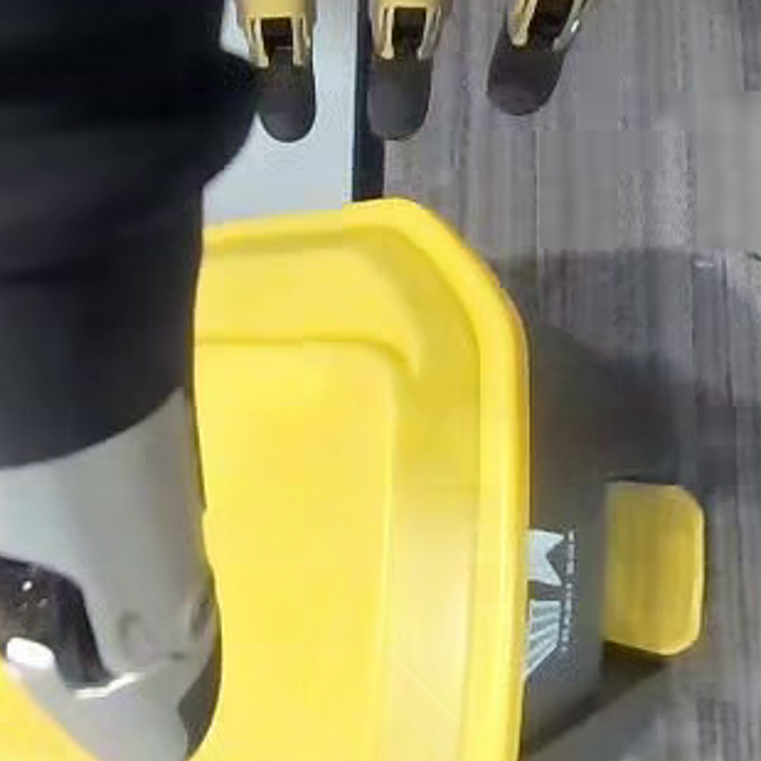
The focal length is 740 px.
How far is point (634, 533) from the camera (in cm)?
56.1
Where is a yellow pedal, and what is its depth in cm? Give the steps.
Location: (646, 572)
Edge pixels: (655, 483), (655, 653)
Apparent span = 653 - 483 = 170 px
True span ≈ 12.2 cm
Depth = focal length · true span / apparent span = 740 · 12.2 / 170 = 53.1 cm
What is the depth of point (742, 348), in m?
0.583
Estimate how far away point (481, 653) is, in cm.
23.9
